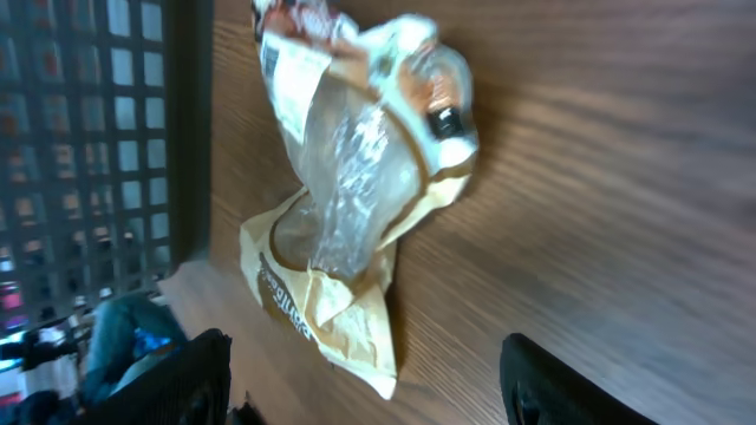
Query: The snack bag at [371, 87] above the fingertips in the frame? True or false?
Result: True
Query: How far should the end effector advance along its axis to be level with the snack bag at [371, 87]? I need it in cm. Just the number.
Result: 8.1
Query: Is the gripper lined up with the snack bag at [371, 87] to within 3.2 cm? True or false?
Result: False
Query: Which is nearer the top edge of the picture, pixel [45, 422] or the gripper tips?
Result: The gripper tips
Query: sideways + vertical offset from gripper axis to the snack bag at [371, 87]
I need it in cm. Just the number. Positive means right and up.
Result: (-0.2, 5.3)
